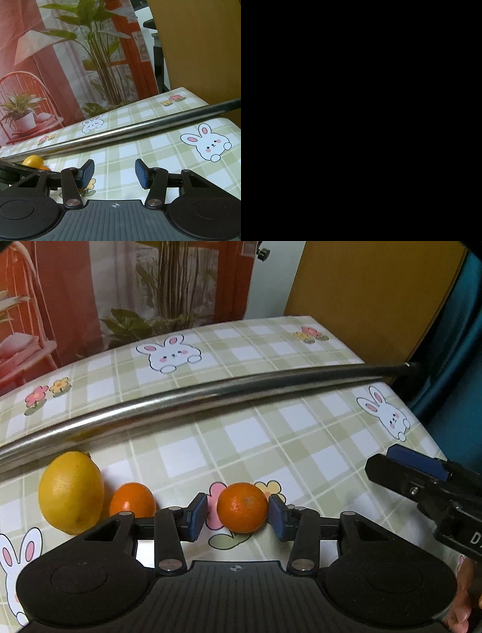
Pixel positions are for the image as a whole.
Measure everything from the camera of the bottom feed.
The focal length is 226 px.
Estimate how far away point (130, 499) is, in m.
0.13
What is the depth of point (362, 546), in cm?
6.4
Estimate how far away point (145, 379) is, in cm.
23.6
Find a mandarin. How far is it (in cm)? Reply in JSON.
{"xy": [241, 507], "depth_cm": 14.0}
